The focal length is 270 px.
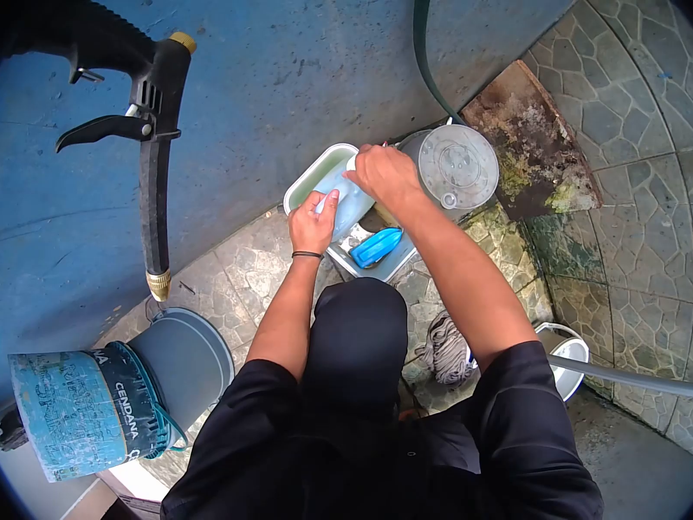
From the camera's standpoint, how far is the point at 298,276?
0.411 meters

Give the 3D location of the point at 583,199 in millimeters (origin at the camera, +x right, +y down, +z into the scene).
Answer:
(528, -140, 413)

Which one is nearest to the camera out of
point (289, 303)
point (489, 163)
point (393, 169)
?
point (393, 169)

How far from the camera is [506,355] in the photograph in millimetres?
218

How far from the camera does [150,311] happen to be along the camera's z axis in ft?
2.477

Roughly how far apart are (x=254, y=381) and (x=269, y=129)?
13.26 inches

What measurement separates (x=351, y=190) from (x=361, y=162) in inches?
3.79

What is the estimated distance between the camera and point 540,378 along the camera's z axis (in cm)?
18.6

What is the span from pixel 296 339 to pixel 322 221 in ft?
0.611

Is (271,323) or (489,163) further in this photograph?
(489,163)

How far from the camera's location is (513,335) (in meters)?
0.226

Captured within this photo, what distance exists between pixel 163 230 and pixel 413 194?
0.913 feet

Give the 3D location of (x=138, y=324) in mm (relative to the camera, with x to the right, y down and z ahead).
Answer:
(-782, 234, 754)

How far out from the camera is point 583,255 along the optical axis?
1.682ft

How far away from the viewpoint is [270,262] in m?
0.750

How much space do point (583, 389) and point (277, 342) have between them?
1128 mm

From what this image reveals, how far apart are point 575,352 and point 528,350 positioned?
0.762 metres

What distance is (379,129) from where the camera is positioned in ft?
1.795

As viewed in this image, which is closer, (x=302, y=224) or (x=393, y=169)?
(x=393, y=169)

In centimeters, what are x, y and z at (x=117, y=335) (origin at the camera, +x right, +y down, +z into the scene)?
(-94.8, 30.1, 76.4)

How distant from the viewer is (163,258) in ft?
0.501

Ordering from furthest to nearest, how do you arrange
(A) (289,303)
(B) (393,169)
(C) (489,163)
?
(C) (489,163), (A) (289,303), (B) (393,169)
